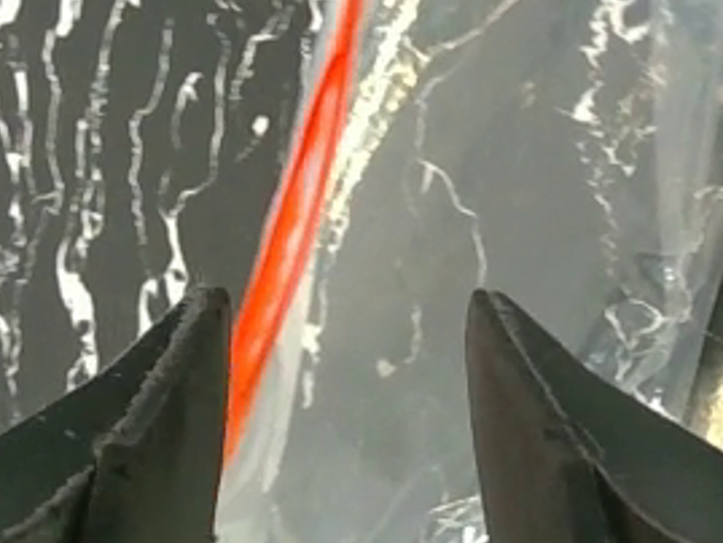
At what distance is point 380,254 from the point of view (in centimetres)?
30.9

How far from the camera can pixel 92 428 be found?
0.314ft

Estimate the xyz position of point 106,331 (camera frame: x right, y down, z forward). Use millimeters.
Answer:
(-97, 22, 403)

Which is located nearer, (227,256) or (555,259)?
(555,259)

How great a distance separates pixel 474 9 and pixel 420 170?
48 millimetres

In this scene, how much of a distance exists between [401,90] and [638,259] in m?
0.086

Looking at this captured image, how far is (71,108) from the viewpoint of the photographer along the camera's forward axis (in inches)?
16.27

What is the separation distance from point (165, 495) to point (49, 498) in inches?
0.91

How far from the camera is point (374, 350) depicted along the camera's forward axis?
312mm

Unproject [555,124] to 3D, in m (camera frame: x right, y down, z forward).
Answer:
(0.050, -0.038, 0.268)

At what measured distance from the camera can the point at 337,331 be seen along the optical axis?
32.1cm

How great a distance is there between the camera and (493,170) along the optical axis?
0.282 m

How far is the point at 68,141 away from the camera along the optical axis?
1.358 feet

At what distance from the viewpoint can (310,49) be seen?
12.82 inches

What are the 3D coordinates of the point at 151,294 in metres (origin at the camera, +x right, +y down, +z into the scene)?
(-0.076, 0.008, 0.384)

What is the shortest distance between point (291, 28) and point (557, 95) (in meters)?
0.102

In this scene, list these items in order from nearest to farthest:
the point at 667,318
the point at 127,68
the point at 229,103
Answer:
the point at 667,318, the point at 229,103, the point at 127,68

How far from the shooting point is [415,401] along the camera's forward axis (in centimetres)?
30.4

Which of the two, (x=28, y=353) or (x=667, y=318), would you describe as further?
(x=28, y=353)

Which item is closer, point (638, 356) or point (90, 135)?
point (638, 356)

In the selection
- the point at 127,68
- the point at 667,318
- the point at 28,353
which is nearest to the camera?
the point at 667,318

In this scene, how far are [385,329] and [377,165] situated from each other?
0.157ft

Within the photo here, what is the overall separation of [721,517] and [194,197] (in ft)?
1.008
